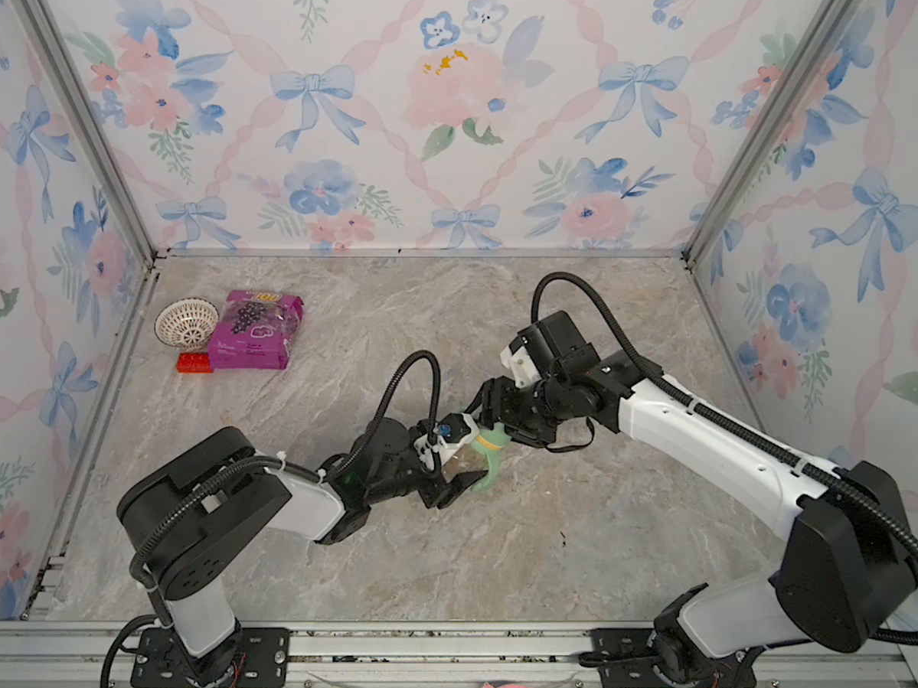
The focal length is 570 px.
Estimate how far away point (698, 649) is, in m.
0.637
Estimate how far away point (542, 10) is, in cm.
89.2
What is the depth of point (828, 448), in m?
0.896
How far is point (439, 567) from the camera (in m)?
0.837
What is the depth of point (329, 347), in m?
1.084
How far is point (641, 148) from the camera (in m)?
1.076
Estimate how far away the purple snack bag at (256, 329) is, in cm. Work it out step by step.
Endpoints: (215, 329), (296, 329)
Physical span ≈ 14.4 cm
Span in pixels = 296 - 215 = 81 px
Distance from the camera = focal length × physical span / span in pixels = 570 × 14.4 / 81 = 101.3 cm
